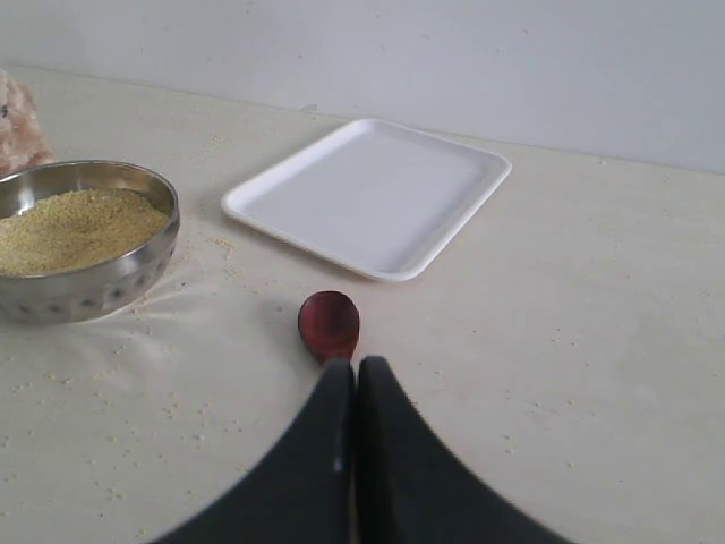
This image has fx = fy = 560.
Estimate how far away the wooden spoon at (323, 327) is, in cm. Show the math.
True span ≈ 4.1 cm
Edges: (298, 327), (359, 327)
Span in the image = 359 - 298 = 61 px
Depth = focal length · true span / span in the image = 560 · 4.1 / 61 = 37.6 cm
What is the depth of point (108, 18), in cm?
70.2
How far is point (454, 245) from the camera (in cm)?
48.1
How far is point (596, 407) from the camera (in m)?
0.347
